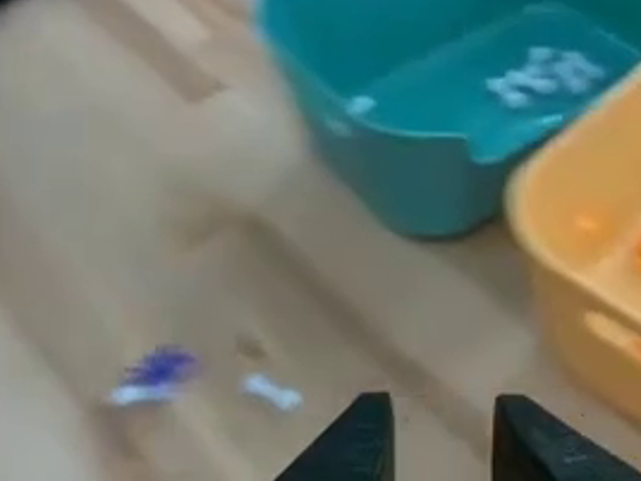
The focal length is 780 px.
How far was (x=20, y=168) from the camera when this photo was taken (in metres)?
0.45

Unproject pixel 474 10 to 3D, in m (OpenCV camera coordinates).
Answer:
(0.089, -0.130, 0.449)

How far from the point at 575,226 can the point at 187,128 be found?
0.23 m

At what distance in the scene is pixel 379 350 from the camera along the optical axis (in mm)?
328

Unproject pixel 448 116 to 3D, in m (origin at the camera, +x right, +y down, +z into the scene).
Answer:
(0.068, -0.065, 0.413)

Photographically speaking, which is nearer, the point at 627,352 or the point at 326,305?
the point at 627,352

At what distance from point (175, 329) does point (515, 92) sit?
0.21 meters

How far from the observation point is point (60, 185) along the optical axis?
0.44 meters

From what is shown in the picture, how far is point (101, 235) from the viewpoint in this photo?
40.5cm

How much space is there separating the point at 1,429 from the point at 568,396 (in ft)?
0.78

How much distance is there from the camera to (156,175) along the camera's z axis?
1.407 feet

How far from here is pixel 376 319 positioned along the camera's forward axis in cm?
33.9

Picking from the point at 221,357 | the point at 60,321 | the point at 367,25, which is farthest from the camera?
the point at 367,25

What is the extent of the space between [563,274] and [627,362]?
39mm

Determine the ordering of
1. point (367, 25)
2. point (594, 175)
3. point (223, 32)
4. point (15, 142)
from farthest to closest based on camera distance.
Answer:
point (223, 32), point (15, 142), point (367, 25), point (594, 175)

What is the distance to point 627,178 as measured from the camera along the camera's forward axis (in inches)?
12.69

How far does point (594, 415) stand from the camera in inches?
11.39

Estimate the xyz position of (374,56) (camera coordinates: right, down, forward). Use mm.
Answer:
(30, -99, 431)

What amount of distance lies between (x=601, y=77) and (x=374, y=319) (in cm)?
18.9

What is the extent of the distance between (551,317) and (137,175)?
0.810 ft

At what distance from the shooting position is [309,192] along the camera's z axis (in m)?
0.40

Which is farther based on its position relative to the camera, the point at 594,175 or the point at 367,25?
the point at 367,25

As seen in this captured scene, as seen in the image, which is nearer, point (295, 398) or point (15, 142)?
point (295, 398)
